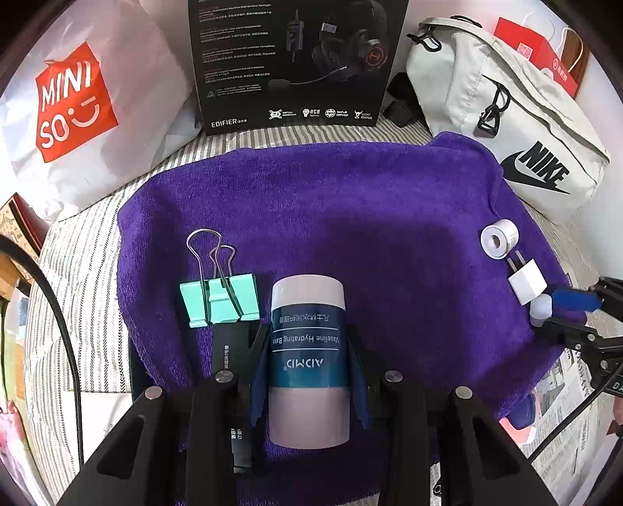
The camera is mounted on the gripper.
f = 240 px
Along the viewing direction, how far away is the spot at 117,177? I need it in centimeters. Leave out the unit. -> 16.1
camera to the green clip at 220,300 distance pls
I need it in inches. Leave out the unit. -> 4.7
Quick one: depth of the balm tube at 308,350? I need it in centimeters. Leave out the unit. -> 9.0
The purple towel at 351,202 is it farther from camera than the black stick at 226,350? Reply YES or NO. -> YES
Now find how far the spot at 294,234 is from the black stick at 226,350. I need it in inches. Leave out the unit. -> 3.4
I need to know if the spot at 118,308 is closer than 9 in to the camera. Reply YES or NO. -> YES
